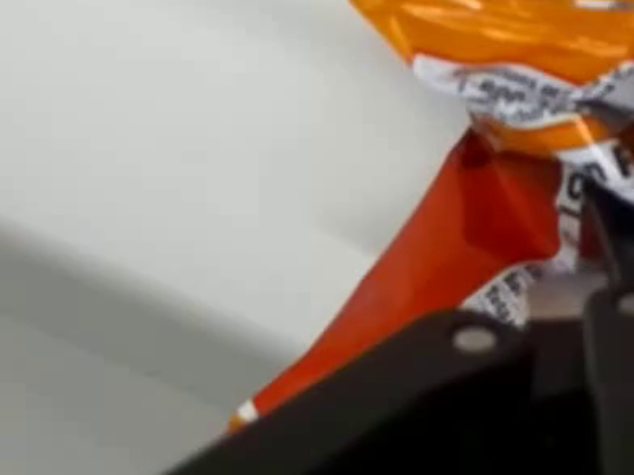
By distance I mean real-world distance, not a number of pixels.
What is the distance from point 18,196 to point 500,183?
193 mm

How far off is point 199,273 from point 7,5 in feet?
0.33

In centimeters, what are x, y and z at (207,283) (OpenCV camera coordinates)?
(-2.9, 1.2, 32.6)

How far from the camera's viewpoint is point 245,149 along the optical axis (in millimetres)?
253

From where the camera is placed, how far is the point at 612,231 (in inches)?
5.84

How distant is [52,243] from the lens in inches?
13.74

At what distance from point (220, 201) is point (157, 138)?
2.3 cm

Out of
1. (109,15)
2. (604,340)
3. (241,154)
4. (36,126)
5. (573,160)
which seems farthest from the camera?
(36,126)

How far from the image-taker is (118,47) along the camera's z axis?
24.0 cm

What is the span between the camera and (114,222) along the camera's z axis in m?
0.32

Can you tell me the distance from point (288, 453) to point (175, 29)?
5.35 inches

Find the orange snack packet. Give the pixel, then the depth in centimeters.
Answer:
(545, 16), 16.4 centimeters

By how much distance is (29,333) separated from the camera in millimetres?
422

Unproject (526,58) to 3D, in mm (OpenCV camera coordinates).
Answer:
(30, -26, 166)

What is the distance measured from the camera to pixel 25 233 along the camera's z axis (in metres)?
0.35

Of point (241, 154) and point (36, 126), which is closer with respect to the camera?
point (241, 154)

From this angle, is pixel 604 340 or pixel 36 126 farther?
pixel 36 126

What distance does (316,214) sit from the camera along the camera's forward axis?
0.868 ft
